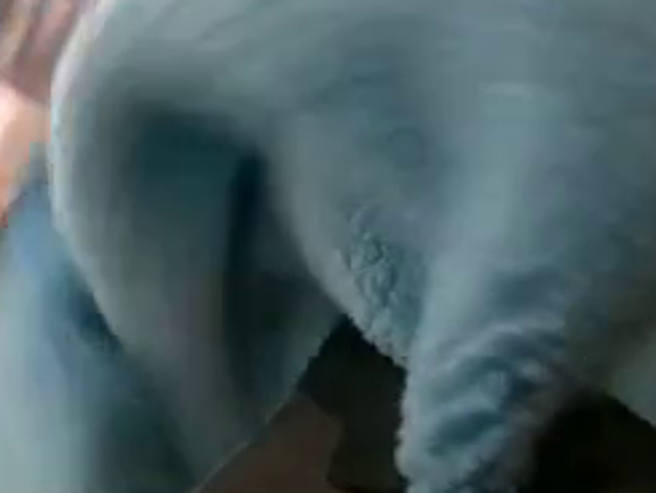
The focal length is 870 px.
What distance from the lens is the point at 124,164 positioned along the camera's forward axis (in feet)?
0.33

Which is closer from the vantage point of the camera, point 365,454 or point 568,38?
point 365,454

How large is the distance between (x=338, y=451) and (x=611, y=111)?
0.04 m

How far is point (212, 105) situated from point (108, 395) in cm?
4.2

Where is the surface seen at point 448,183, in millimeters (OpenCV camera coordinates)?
(12, -6, 84)

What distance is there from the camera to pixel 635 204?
0.08 metres

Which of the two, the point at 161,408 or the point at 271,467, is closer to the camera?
the point at 271,467

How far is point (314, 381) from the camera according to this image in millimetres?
74

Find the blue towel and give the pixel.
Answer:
[464,451]

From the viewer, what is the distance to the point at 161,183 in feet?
0.33

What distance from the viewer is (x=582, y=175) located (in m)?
0.08

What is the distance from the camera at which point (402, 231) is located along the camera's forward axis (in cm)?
8.7

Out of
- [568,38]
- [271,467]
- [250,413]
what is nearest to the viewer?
[271,467]

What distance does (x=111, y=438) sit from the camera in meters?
0.11

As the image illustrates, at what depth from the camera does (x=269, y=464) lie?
0.06 m

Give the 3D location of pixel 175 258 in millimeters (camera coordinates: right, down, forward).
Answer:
(-18, 1, 105)

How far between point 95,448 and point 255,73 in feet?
0.17

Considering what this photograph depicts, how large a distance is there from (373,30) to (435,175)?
0.02 meters
